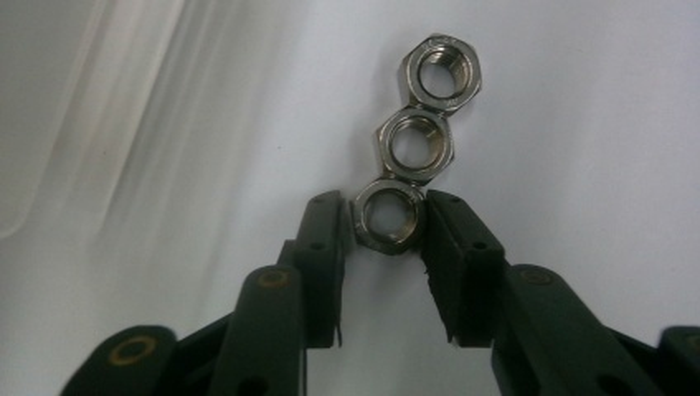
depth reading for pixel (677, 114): 11.5 centimetres
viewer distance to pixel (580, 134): 11.3 centimetres
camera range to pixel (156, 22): 10.4 centimetres
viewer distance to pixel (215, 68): 10.6 centimetres
